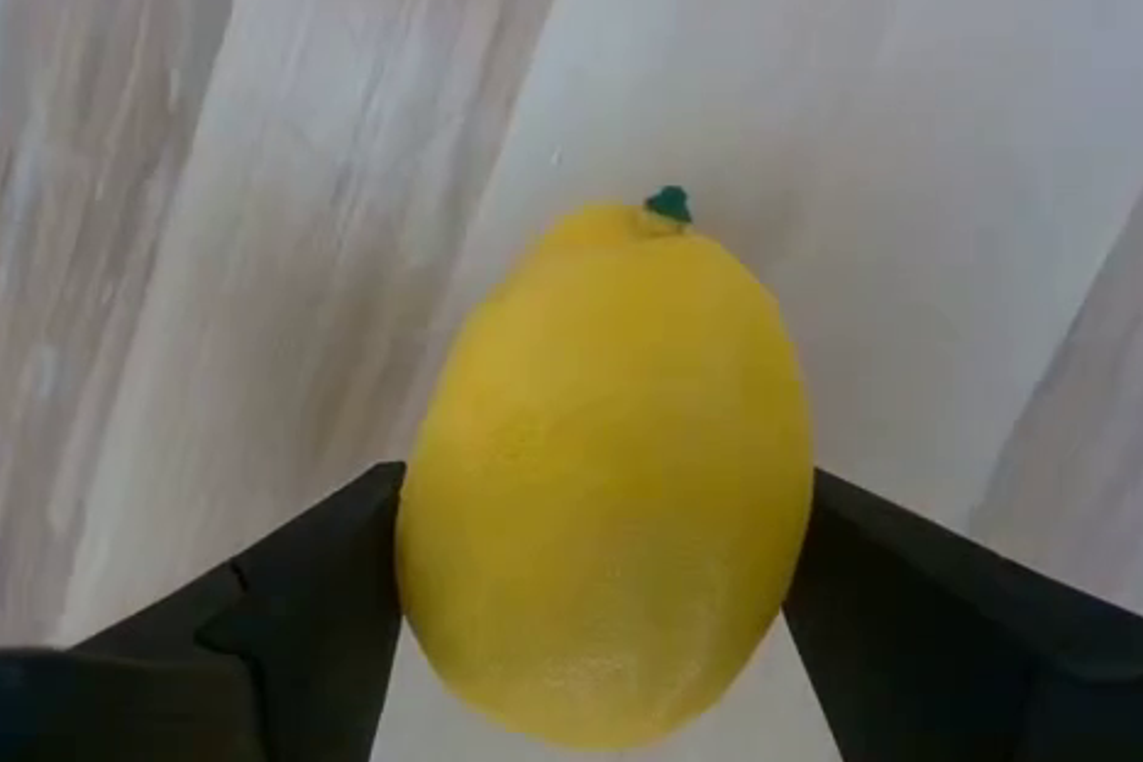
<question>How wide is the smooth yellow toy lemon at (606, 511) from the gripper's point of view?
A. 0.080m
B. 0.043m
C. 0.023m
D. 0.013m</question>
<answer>B. 0.043m</answer>
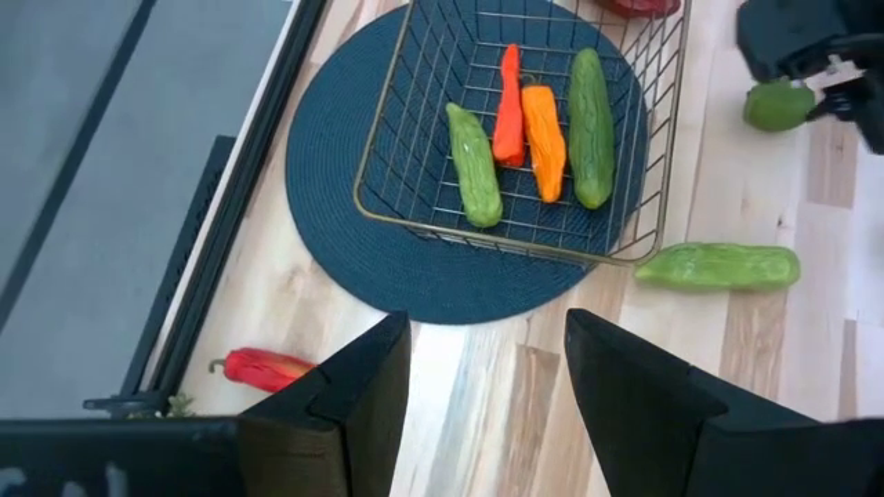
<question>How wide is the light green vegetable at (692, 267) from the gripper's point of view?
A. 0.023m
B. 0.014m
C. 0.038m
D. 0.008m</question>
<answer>C. 0.038m</answer>
